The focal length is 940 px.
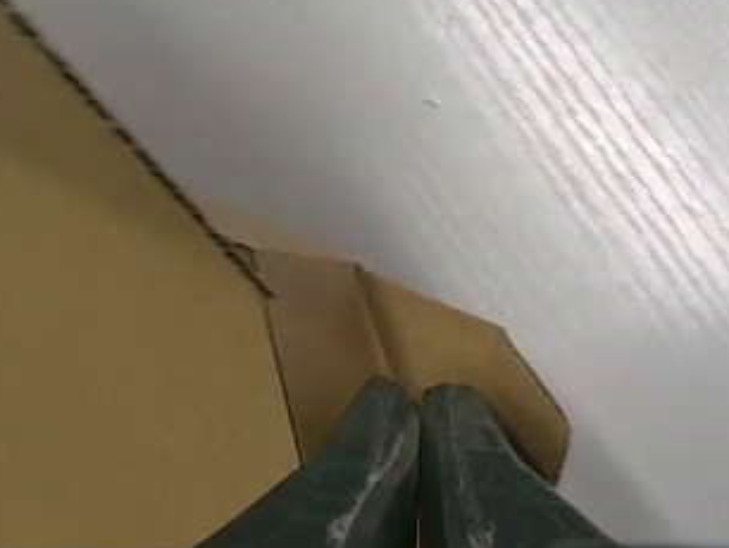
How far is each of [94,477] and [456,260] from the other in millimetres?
120

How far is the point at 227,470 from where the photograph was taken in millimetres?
245

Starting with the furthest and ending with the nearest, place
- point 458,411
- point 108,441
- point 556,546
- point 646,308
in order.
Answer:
point 108,441
point 646,308
point 458,411
point 556,546

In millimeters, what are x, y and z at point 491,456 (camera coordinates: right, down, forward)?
(15, 21, 105)

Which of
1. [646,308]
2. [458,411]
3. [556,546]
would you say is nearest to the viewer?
[556,546]

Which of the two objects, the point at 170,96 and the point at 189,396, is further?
the point at 170,96

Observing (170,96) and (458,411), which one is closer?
(458,411)

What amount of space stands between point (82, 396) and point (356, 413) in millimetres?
171

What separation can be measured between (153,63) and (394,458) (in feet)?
0.710

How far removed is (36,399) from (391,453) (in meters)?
0.201

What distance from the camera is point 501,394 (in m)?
0.159

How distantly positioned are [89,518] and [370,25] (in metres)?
0.163

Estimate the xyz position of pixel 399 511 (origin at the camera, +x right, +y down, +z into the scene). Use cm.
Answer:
(0.4, 2.4, 9.4)

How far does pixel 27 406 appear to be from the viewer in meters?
0.282

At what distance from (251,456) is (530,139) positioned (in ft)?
0.367

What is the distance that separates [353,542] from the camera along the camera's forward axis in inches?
3.20

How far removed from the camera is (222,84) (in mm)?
284

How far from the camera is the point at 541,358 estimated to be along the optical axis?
0.248 metres

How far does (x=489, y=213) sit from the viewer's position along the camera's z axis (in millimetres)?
255

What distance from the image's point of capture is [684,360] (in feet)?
0.775

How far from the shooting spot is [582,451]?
24.3 centimetres

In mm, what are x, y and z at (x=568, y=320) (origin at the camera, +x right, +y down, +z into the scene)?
(55, 12, 246)

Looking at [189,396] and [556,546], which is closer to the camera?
[556,546]
